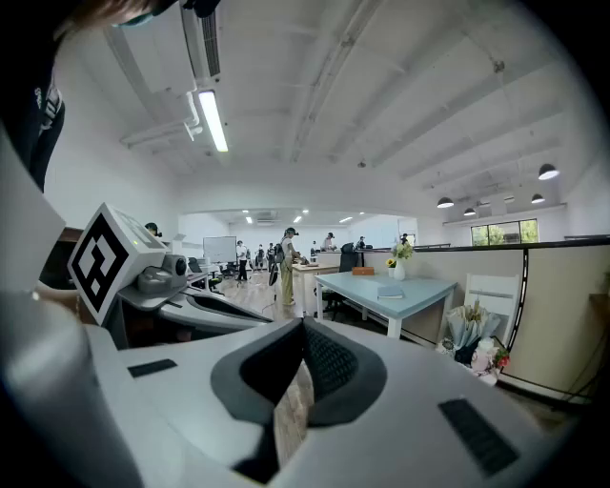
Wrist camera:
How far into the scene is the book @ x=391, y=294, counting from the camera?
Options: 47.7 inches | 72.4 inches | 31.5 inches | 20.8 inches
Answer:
31.5 inches
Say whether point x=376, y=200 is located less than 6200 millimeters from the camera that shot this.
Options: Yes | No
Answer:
Yes
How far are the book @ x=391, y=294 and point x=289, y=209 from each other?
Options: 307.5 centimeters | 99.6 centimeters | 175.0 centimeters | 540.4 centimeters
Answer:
307.5 centimeters
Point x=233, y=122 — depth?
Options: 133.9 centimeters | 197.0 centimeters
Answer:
197.0 centimeters
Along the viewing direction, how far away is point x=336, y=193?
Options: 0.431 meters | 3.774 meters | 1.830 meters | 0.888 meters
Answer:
3.774 meters
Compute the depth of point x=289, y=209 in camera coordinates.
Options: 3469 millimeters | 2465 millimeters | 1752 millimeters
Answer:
3469 millimeters
